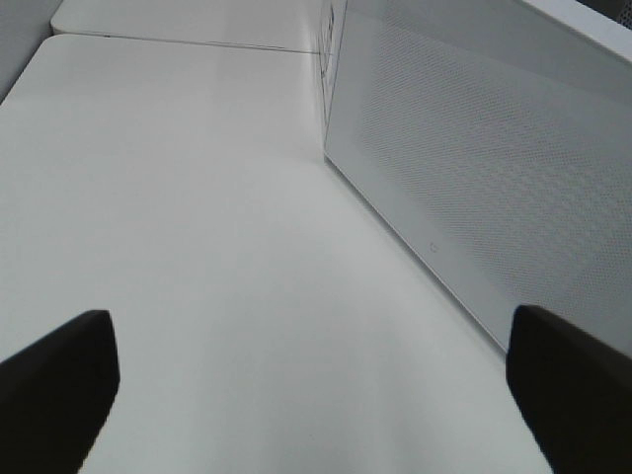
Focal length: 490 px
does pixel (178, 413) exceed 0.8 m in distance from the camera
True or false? false
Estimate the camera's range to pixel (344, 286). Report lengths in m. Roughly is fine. 0.42 m
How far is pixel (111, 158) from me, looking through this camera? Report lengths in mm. 506 mm
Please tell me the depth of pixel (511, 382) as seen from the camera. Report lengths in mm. 121 mm
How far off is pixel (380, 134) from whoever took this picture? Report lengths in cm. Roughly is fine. 43 cm
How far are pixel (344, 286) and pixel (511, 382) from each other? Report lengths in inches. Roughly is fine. 12 in
